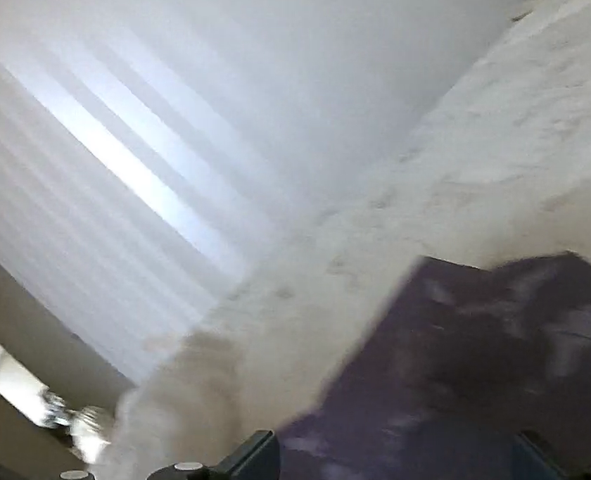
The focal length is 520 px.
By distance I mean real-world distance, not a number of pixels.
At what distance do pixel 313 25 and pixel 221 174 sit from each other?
1.632 ft

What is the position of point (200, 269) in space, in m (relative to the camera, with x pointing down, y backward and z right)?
(0.080, -1.531, -0.280)

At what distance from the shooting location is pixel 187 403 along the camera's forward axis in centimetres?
52.0

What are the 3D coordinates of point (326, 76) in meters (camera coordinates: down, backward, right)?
(-0.471, -1.456, 0.075)

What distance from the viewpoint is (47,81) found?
135.8 centimetres

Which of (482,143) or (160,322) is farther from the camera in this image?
(160,322)

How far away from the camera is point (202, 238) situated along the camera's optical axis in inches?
58.71

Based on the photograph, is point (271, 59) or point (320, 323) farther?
point (271, 59)

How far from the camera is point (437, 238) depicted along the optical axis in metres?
0.478

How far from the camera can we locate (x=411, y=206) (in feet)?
1.925

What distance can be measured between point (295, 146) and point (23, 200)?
932mm

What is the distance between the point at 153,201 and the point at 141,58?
16.15 inches

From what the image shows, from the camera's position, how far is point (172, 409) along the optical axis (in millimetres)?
509

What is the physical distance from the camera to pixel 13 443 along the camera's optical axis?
197.0 centimetres

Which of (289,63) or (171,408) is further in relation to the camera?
(289,63)

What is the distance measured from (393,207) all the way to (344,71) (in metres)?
0.948

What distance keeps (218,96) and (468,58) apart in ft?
2.502

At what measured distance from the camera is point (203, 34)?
54.75 inches

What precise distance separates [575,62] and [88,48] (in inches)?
50.26

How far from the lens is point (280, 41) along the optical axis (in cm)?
142.3

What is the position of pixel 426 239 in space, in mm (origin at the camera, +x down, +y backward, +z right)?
(-2, -496, 125)

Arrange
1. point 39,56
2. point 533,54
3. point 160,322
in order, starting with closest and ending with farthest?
point 533,54 → point 39,56 → point 160,322

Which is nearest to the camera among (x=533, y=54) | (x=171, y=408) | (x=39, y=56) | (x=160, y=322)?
(x=171, y=408)
